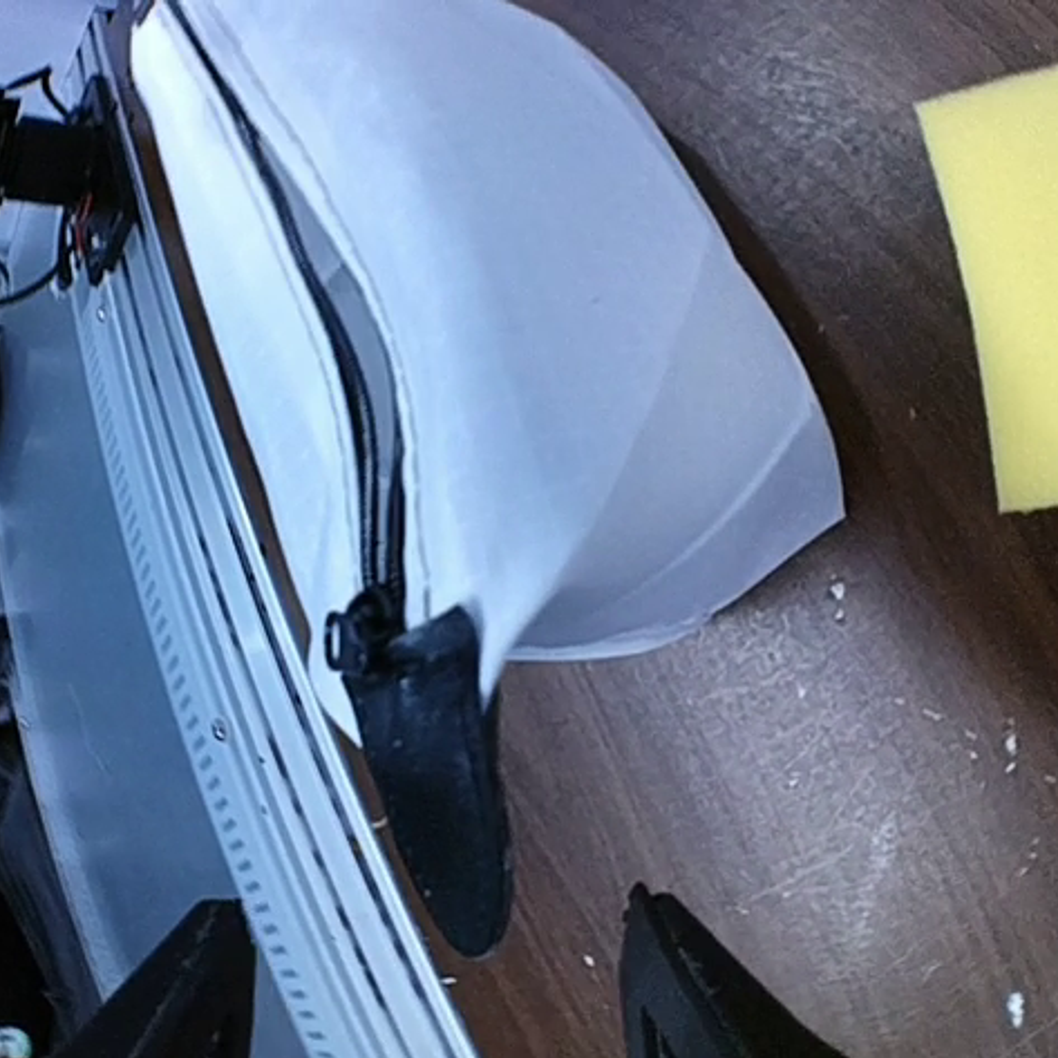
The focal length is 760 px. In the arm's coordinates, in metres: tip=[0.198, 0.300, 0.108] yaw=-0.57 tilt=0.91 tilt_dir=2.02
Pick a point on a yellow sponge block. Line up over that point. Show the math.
Yellow sponge block: at (1030, 150)
Spot straight below the gripper: (747, 768)
Gap right in the image: about 0.072 m
Gap up in the image: about 0.113 m
Image right, in the arm's axes = (cos(yaw), sin(yaw)) = (cos(-0.57), sin(-0.57)) = (0.842, -0.540)
Image up, in the arm's axes = (-sin(yaw), cos(yaw)) = (0.540, 0.842)
Move = gap right * image right + gap up * image up = 0.072 * (0.842, -0.540) + 0.113 * (0.540, 0.842) = (0.122, 0.056) m
Goal = tip + move = (0.198, 0.300) + (0.122, 0.056) = (0.320, 0.356) m
Distance to move = sqrt(0.122^2 + 0.056^2) = 0.134 m
Lined up before the move (within 0.02 m)? 0.134 >= 0.02, so no
